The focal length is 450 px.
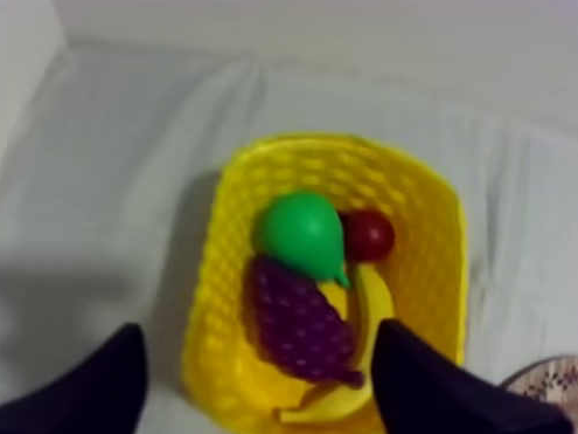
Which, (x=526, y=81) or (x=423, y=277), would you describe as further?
(x=526, y=81)

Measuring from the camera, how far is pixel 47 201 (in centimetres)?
43.8

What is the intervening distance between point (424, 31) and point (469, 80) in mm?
93

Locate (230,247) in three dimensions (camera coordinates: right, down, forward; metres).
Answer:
(-0.046, 0.024, 0.357)

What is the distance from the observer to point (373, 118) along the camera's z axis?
1.646ft

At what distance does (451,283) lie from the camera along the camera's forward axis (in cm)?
34.7

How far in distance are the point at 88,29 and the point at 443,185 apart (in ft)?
1.594

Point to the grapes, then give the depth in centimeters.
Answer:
[299, 321], 34.0 centimeters

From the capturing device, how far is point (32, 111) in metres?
0.483

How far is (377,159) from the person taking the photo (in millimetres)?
378

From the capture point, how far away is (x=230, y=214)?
353 millimetres

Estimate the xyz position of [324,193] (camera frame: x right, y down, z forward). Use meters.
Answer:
(0.032, -0.021, 0.408)

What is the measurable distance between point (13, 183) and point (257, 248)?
0.297 m

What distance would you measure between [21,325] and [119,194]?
0.172 metres

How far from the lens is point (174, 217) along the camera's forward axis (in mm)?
441

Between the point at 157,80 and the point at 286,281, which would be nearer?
the point at 286,281

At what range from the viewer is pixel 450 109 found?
1.695ft
